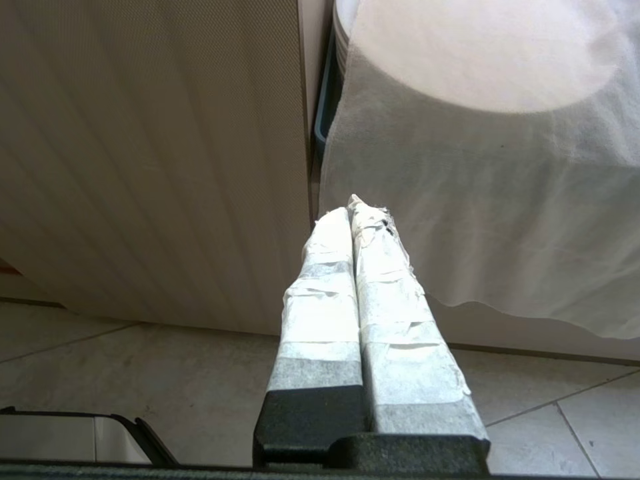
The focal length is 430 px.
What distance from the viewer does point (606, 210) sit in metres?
0.344

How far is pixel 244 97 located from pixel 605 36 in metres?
0.307

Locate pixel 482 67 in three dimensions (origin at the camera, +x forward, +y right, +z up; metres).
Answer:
(0.331, 0.126, 0.135)

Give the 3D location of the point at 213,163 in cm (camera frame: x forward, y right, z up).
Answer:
(33.1, -8.4, 6.0)

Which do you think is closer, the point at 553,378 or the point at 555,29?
the point at 555,29

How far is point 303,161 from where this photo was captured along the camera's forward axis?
0.320 meters

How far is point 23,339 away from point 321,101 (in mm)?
686

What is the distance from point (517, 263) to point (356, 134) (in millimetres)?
212

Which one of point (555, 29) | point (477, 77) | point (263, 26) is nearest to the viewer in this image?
point (263, 26)

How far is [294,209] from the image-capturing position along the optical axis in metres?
0.373

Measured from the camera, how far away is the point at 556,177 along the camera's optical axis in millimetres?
328

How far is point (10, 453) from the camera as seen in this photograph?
1.308ft

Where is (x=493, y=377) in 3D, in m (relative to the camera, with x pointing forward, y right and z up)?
(0.667, 0.273, -0.217)

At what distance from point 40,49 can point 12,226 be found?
10.93 inches

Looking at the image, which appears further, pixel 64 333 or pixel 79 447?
pixel 64 333

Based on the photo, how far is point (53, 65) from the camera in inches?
10.38

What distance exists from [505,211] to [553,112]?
0.089 m

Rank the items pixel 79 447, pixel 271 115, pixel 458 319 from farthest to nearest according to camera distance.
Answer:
pixel 458 319
pixel 79 447
pixel 271 115

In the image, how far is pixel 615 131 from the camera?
0.316 m

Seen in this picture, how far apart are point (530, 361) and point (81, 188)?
0.677 metres

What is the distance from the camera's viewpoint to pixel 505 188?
0.344 meters

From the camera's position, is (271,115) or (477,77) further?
(477,77)

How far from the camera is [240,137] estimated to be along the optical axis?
304 millimetres
